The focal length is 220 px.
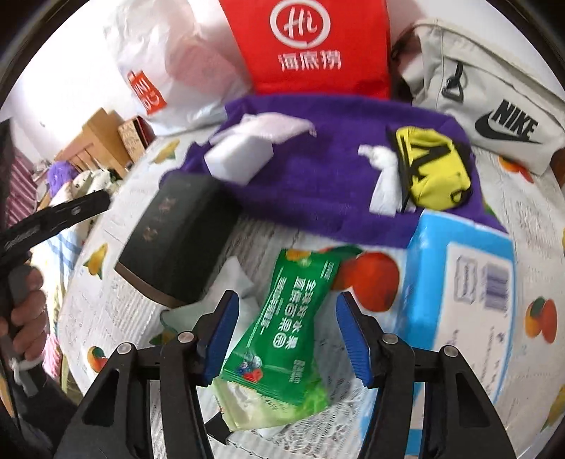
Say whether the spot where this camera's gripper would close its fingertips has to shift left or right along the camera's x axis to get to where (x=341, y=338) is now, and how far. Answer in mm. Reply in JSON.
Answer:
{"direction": "right", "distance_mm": 42}

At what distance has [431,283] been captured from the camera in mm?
104

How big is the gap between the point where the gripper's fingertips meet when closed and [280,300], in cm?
2.5

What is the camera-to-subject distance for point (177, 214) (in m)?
0.17

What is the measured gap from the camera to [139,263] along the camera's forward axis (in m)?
0.15

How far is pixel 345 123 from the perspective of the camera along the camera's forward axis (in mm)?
270

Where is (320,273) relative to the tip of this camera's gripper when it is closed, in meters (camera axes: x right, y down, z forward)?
(0.025, -0.010, 0.040)

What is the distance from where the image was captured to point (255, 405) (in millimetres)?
110

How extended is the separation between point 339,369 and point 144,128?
893 mm

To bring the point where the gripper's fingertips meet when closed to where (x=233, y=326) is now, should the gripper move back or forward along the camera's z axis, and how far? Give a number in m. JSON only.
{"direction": "back", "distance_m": 0.030}

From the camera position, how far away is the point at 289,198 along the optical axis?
0.18 m

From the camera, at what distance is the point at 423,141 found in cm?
19.7

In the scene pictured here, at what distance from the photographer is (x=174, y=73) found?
0.23 meters

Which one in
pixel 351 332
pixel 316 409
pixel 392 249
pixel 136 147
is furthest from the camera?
pixel 136 147

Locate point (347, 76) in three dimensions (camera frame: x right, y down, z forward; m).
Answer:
(0.086, -0.233, 0.238)

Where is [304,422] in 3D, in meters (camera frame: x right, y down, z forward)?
(0.013, 0.143, 0.125)

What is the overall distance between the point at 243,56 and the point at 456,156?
13.45 inches

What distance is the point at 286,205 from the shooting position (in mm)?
183

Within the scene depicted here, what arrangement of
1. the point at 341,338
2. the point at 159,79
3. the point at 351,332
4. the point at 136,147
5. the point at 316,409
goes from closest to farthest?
1. the point at 351,332
2. the point at 316,409
3. the point at 341,338
4. the point at 159,79
5. the point at 136,147

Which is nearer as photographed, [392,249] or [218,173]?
[392,249]

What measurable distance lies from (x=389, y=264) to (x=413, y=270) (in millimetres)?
46

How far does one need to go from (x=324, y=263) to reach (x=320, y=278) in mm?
15

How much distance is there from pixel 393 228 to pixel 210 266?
16.6cm

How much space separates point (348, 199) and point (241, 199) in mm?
104

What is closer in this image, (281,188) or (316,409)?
(316,409)

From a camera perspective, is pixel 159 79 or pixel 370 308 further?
pixel 159 79

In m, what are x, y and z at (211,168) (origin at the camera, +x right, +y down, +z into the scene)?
(-0.078, -0.074, 0.206)
